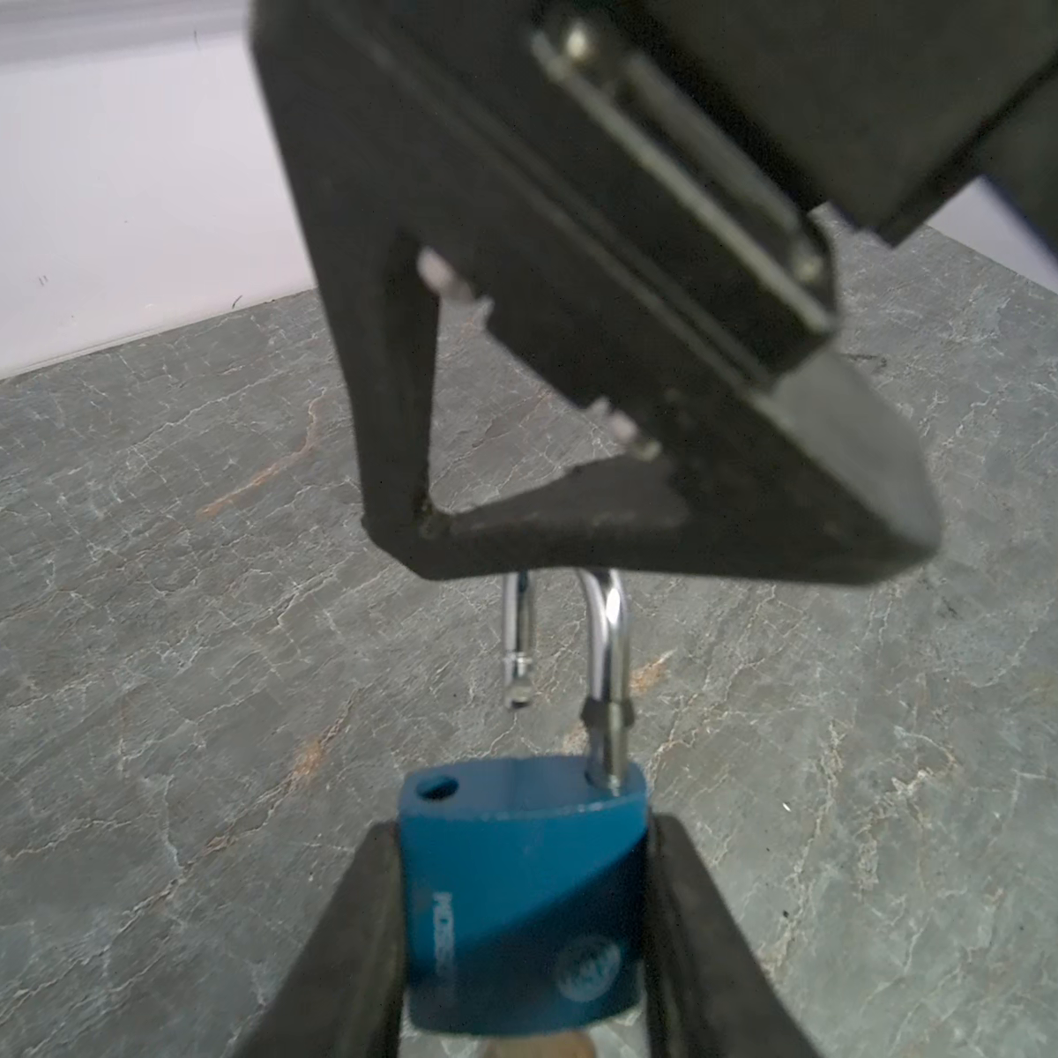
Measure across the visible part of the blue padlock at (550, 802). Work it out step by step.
Actual size ≈ 3.6 cm
Edges: (398, 810), (646, 798)
Size in the image = √((646 − 398)² + (810 − 798)²) = 248 px
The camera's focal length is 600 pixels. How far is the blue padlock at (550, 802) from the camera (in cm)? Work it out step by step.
Depth = focal length × actual size ÷ size in the image = 600 × 3.6 ÷ 248 = 8.7 cm
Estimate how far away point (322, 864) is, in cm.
25.3
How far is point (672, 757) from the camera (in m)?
0.28
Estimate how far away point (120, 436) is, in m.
0.40
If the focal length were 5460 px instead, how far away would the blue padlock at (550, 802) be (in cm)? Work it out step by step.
Depth = focal length × actual size ÷ size in the image = 5460 × 3.6 ÷ 248 = 79.3 cm
